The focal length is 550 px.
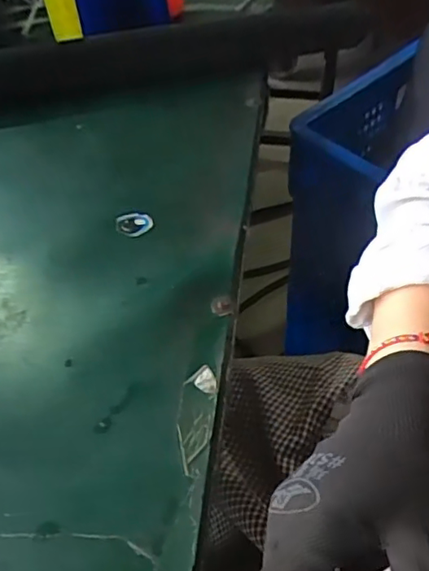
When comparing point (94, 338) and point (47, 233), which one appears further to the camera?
point (47, 233)

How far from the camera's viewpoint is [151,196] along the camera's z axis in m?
0.546

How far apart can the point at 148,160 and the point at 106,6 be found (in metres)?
0.249

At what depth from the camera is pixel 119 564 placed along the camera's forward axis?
0.304 meters

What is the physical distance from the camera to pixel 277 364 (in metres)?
0.594

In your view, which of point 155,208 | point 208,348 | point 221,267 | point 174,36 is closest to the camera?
point 208,348

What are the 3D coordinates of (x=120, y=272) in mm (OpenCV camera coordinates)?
(-72, -5, 473)

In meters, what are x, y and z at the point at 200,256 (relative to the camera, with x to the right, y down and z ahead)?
(-0.009, -0.019, 0.481)

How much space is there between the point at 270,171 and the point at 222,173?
126.3 centimetres

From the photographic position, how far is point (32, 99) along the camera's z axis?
65.7cm

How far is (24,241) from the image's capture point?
50.5 centimetres

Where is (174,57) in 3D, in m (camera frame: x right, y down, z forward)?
(-0.035, -0.222, 0.664)

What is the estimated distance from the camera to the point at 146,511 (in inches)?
12.83

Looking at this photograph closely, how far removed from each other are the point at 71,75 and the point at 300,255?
477 millimetres

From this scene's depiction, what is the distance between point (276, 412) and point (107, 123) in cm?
33.8

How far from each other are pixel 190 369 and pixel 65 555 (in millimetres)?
151

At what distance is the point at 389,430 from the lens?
0.231 m

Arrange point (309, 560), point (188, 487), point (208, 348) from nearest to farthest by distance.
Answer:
point (309, 560) < point (188, 487) < point (208, 348)

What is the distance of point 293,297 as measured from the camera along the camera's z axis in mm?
1074

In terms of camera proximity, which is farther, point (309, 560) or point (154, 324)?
point (154, 324)

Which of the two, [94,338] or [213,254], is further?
[213,254]

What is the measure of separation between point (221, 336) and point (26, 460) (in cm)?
16.3

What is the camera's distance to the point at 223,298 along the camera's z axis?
45.2 cm
